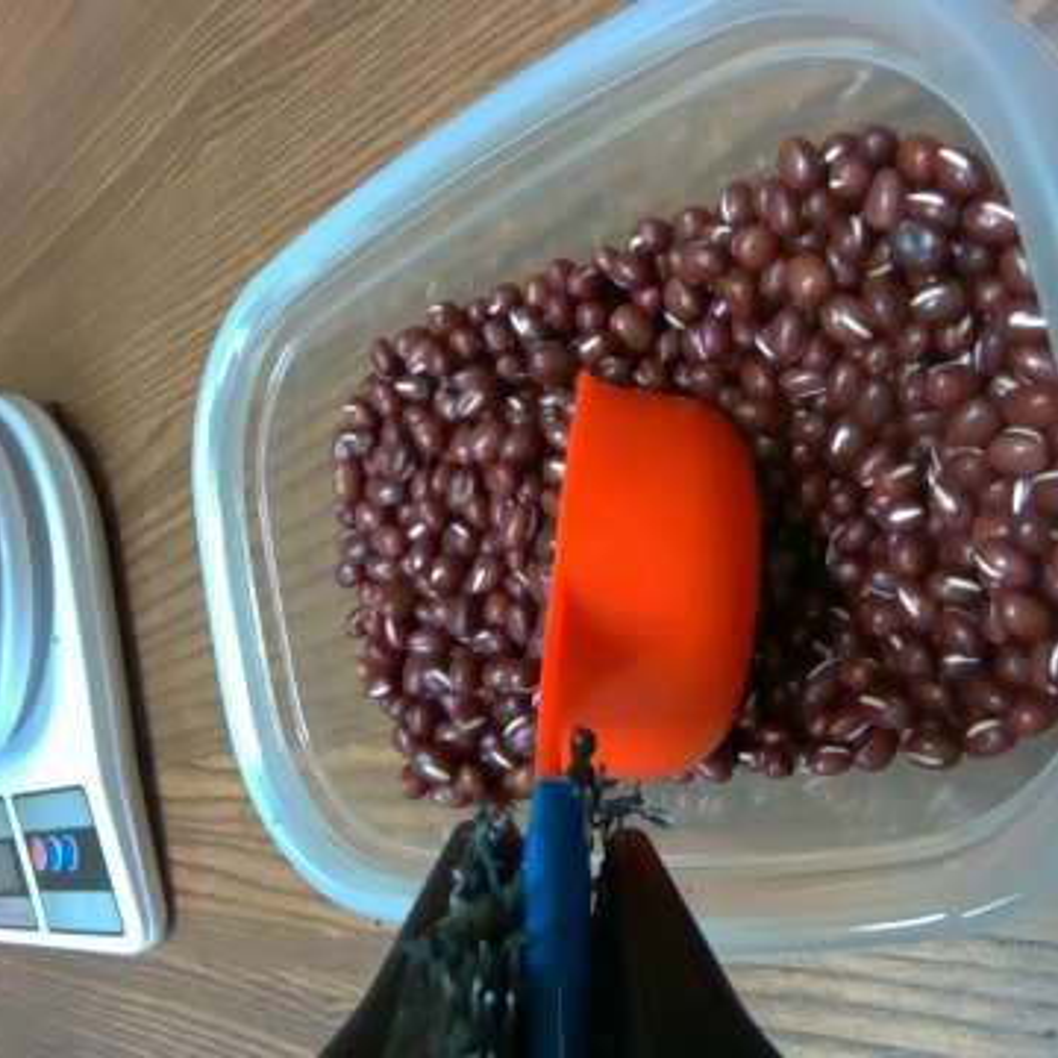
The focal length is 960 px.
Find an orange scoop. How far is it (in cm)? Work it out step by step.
Pixel: (659, 515)
Edge pixels: (631, 776), (678, 397)
Apparent size = sqrt((678 - 631)**2 + (776 - 397)**2) = 382 px
Real size ~ 5.5 cm
Depth = focal length * real size / apparent size = 960 * 5.5 / 382 = 13.8 cm
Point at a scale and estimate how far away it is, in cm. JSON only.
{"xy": [39, 774], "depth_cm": 35.3}
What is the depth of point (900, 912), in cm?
10.5
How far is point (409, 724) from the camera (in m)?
0.172
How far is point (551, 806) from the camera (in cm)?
8.4
